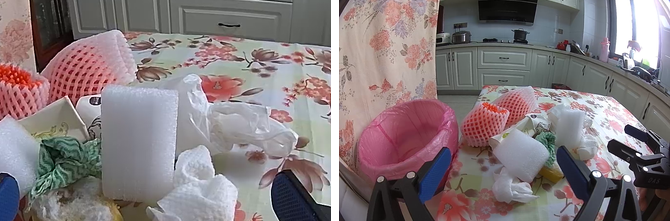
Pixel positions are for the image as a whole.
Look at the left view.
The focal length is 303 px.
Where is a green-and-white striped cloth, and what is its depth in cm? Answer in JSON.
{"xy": [66, 165], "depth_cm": 21.8}
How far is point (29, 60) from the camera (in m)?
0.798
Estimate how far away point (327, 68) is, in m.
0.410
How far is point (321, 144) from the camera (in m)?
0.272
